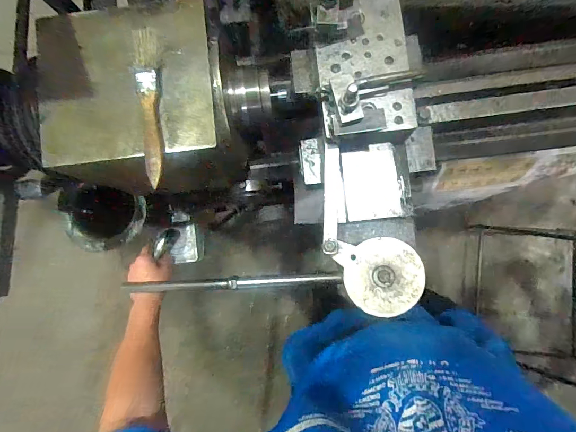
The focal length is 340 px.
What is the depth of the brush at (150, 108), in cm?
32.7
